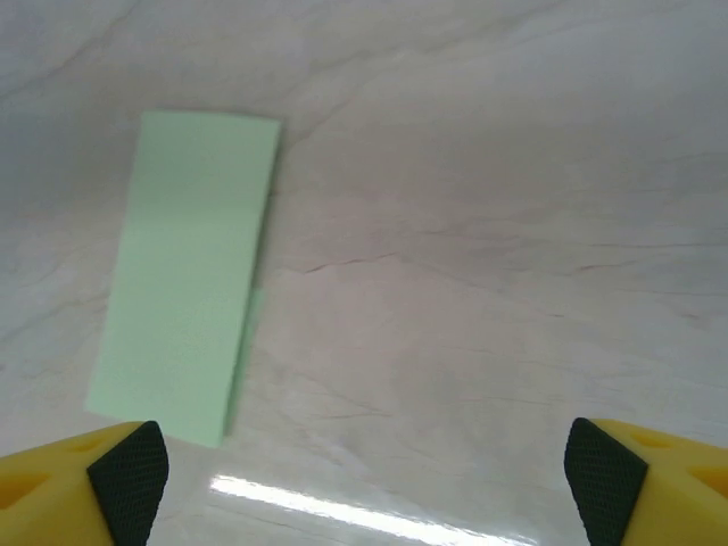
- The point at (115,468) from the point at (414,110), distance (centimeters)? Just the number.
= 22.7
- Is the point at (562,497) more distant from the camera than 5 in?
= yes
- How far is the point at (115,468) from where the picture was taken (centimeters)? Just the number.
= 7.7
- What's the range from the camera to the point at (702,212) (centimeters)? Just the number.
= 20.6
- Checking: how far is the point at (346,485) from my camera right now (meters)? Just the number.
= 0.237
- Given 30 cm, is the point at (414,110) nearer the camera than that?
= yes
